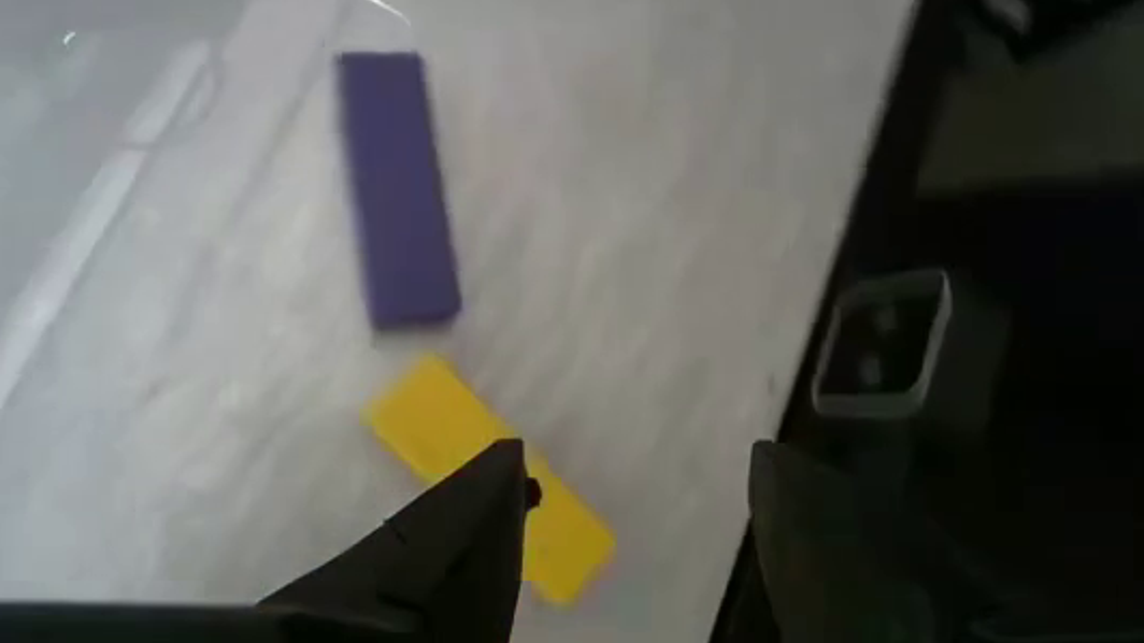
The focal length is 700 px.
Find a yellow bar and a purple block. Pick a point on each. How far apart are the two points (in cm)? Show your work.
Yellow bar: at (431, 420), depth ≈ 19.2 cm
Purple block: at (388, 130), depth ≈ 20.1 cm
Difference in the image plane ≈ 8.4 cm
Depth difference = 20.1 − 19.2 = 0.9 cm
Distance = √(difference in the image plane² + depth difference²) = √(8.4² + 0.9²) = 8.4 cm
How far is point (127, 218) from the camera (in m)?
0.19
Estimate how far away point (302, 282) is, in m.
0.20
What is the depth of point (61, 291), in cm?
18.1
